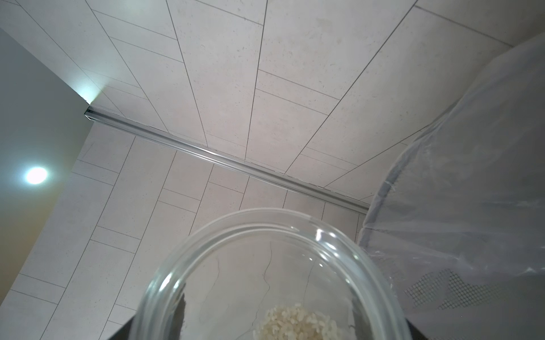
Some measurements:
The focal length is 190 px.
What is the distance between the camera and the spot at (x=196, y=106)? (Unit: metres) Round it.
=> 0.41 m
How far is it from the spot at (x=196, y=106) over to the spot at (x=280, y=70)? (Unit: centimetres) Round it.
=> 22 cm
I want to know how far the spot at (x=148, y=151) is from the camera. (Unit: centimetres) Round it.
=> 60 cm
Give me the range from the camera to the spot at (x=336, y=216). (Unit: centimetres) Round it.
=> 63 cm
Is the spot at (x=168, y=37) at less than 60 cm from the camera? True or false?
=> true
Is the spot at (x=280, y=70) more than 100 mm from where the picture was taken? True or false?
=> true
